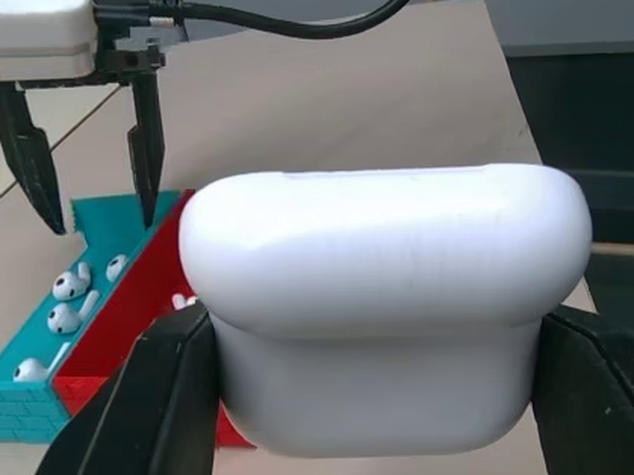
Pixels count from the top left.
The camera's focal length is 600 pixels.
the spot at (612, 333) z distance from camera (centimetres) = 8
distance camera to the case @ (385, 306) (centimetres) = 7
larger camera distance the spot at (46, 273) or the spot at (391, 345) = spot at (46, 273)
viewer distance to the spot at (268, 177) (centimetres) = 8
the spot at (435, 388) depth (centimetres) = 9
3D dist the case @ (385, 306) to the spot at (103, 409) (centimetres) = 4
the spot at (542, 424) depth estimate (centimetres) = 9
